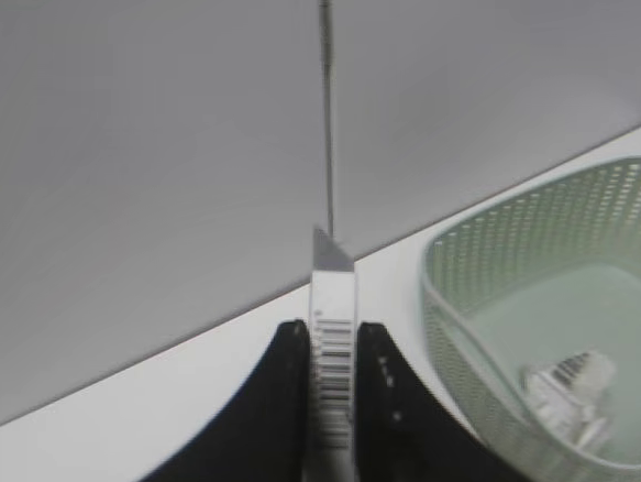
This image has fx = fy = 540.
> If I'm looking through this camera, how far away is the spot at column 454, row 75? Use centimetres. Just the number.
34.3
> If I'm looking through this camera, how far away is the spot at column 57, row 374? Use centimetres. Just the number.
33.4
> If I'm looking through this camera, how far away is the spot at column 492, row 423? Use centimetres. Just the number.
28.5
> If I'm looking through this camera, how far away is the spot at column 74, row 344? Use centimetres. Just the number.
32.5
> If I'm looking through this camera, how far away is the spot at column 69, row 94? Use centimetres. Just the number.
22.6
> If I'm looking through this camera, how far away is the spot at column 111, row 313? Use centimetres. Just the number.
32.3
